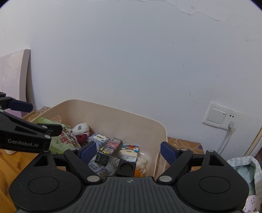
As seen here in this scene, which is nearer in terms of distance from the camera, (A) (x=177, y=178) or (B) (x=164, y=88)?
(A) (x=177, y=178)

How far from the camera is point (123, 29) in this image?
0.27 meters

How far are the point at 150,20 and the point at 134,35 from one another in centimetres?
6.2

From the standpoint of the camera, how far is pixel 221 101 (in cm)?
31.8

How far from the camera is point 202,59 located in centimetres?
27.4

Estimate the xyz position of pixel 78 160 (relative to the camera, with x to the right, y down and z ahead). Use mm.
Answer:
(-37, 31, 75)

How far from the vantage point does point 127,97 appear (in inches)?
14.53

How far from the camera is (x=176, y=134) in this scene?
1.332 ft

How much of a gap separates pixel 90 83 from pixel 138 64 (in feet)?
0.54

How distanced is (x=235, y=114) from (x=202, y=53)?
255 millimetres

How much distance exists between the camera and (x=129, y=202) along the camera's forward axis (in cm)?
4.2

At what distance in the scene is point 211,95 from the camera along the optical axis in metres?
0.32

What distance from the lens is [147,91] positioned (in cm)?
34.9

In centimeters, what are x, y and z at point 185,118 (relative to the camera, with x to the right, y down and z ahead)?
(17.5, 1.0, 37.1)

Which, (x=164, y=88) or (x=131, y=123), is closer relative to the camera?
(x=131, y=123)

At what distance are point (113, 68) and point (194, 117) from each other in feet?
0.97

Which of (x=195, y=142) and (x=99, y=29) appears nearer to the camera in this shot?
(x=99, y=29)
